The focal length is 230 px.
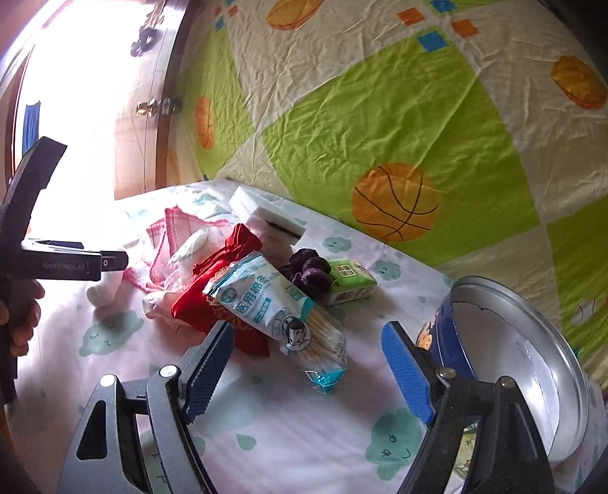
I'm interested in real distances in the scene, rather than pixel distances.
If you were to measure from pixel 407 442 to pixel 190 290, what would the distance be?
204mm

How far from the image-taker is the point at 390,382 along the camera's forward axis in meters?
0.178

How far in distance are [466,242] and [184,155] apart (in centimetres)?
85.0

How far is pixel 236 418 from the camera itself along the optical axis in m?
0.129

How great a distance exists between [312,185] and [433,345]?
34.9 cm

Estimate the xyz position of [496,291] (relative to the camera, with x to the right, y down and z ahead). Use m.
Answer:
(0.275, 0.043, 0.253)

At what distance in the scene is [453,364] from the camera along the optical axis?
13.4 centimetres

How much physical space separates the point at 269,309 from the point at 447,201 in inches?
12.09

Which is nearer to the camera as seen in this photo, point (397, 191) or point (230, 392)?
point (230, 392)

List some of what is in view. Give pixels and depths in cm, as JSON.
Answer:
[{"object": "cotton swab bag", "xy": [281, 308], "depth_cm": 15.5}]

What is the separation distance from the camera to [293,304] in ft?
0.547

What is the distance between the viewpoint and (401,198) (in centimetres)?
34.2

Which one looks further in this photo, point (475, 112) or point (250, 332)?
point (475, 112)

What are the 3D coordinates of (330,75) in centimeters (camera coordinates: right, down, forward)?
(4.0, -32.3, 30.9)

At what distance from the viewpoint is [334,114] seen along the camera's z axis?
1.112 ft

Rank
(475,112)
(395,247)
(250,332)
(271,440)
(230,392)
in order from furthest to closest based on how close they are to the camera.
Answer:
(395,247) > (475,112) > (250,332) > (230,392) > (271,440)

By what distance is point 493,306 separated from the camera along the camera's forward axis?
264mm

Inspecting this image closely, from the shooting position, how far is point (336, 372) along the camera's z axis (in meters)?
0.143
